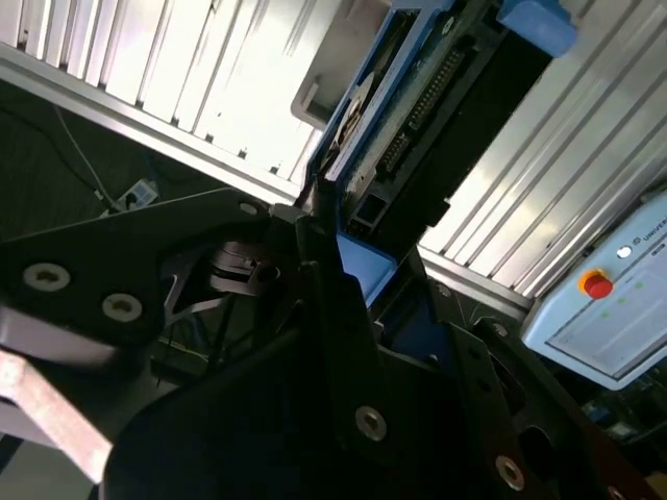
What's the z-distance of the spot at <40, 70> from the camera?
~0.425 meters

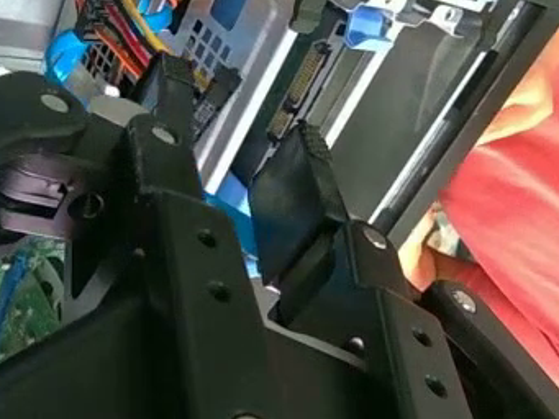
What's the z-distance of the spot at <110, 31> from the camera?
~0.173 meters

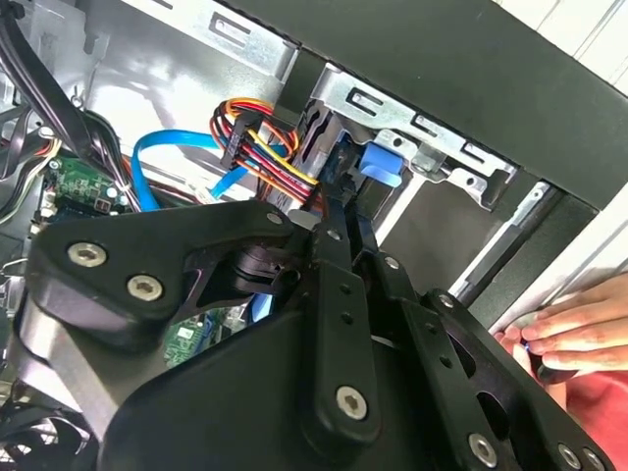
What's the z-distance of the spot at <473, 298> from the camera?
~0.171 meters

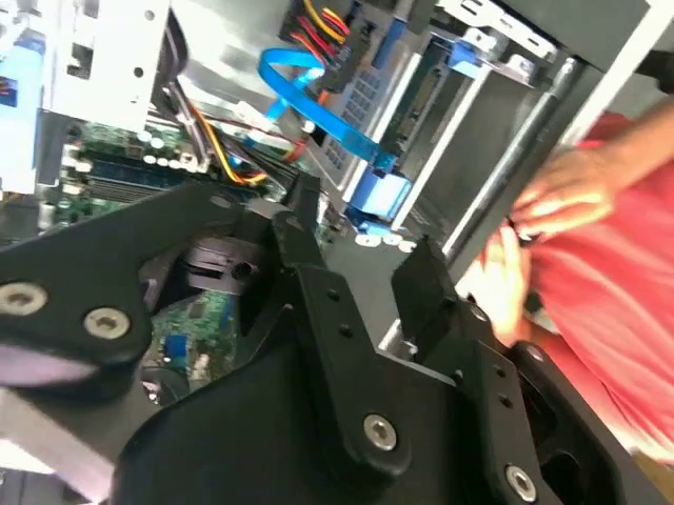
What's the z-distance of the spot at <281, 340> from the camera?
~0.089 meters

